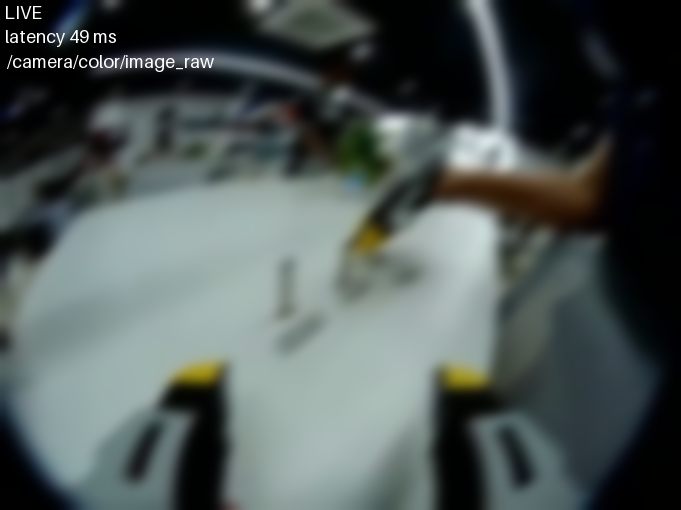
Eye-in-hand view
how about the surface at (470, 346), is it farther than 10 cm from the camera Yes
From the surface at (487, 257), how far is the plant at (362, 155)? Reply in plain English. About 57.2 cm, straight-line.
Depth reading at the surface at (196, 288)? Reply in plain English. I'd say 22.8 cm.
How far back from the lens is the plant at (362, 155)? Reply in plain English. Roughly 78.0 cm.
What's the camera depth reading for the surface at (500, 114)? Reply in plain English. It's about 279.9 cm away.
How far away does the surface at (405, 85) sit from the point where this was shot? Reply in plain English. 332.1 cm from the camera.
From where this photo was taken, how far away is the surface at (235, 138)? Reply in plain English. 380.6 cm.
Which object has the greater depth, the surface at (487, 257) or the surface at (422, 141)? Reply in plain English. The surface at (487, 257) is deeper.
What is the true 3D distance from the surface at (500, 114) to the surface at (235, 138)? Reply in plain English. I'd say 541.4 cm.
